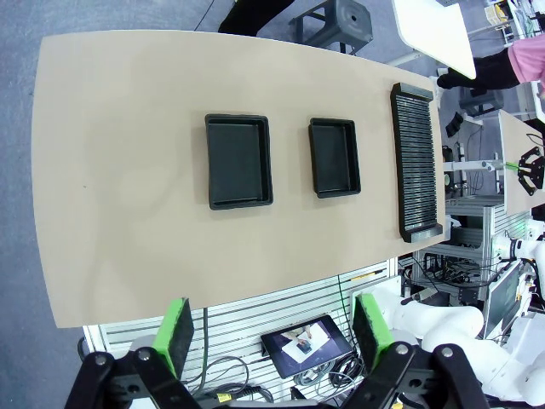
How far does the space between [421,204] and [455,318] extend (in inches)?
14.55

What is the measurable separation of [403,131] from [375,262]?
15.73 inches

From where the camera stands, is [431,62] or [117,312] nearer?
[117,312]

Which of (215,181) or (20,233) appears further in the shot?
(20,233)

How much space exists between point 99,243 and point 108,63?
0.356 m

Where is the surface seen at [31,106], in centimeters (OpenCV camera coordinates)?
(-113.5, -47.6, 105.8)

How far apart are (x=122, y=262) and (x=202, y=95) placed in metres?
0.376

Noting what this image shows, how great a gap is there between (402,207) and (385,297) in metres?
0.321

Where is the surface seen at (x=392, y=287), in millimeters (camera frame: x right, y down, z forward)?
(446, 296, 1059)

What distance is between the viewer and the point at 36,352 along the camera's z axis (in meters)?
1.090

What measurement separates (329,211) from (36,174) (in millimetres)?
668

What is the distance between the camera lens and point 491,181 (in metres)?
3.062

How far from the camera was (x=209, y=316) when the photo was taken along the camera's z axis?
2.557 feet

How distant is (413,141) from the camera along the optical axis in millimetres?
869

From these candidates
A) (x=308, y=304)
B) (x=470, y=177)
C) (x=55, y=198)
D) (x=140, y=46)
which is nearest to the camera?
(x=55, y=198)

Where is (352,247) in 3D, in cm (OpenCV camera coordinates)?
(21.6, 10.5, 79.9)

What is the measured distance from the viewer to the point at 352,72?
0.777m

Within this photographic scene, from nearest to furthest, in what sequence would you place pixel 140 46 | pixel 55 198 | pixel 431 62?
pixel 55 198
pixel 140 46
pixel 431 62

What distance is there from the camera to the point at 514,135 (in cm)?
141.6

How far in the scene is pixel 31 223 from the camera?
1.094m

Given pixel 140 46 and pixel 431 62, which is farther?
pixel 431 62

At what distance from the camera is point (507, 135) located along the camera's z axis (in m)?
1.354

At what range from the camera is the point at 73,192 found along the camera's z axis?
0.492 m
